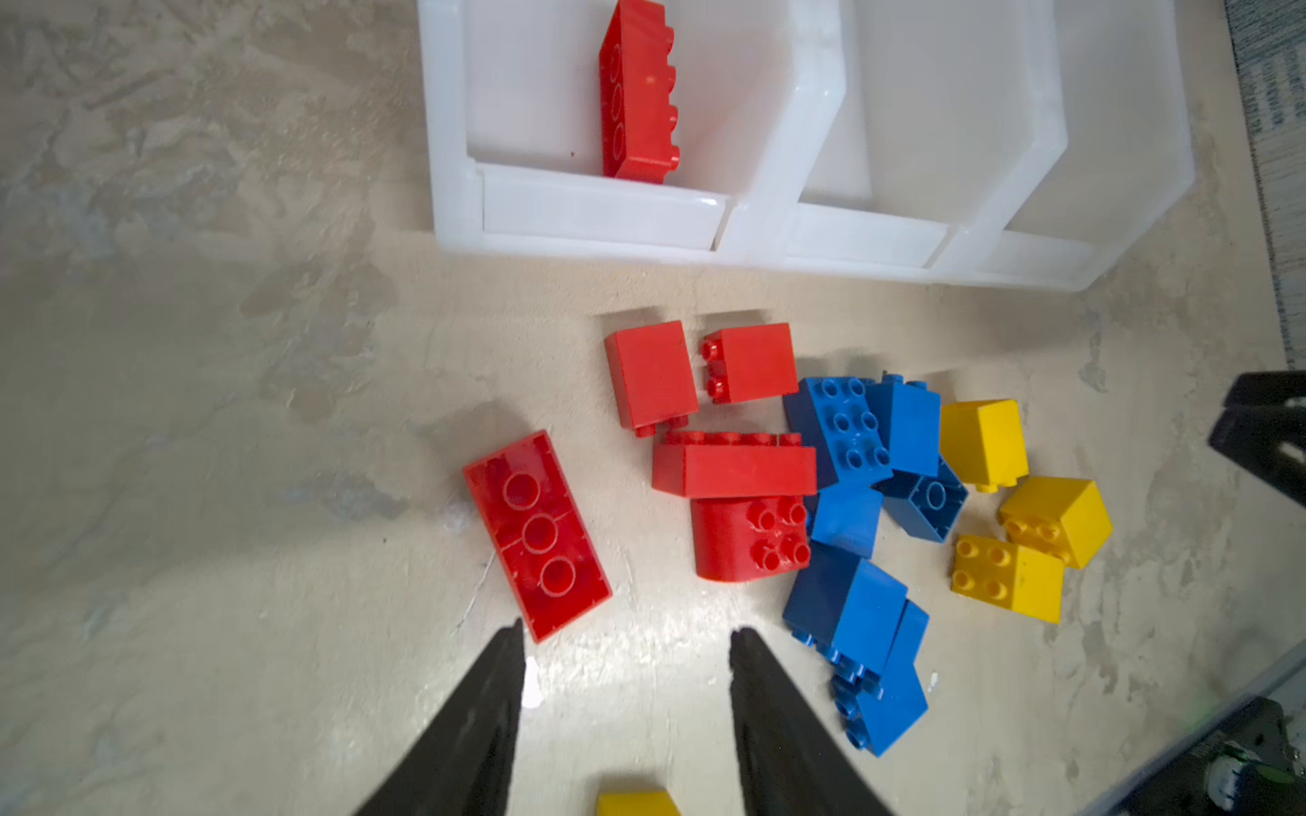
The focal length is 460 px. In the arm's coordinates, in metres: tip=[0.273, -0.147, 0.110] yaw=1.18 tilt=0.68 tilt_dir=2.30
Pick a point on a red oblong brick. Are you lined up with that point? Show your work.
Red oblong brick: at (538, 532)
Spot straight below the gripper: (555, 574)
Gap right in the image: about -0.006 m
Gap up in the image: about 0.014 m
Image right, in the arm's axes = (cos(yaw), sin(yaw)) = (cos(1.18), sin(1.18)) = (0.381, 0.925)
Image up, in the arm's axes = (-sin(yaw), cos(yaw)) = (-0.925, 0.381)
Move = gap right * image right + gap up * image up = -0.006 * (0.381, 0.925) + 0.014 * (-0.925, 0.381) = (-0.015, 0.000) m
Target = tip + move = (0.273, -0.147) + (-0.015, 0.000) = (0.258, -0.147) m
Distance to move = sqrt((-0.015)^2 + 0.000^2) = 0.015 m
Lined up (within 0.02 m)? 0.015 < 0.02, so yes
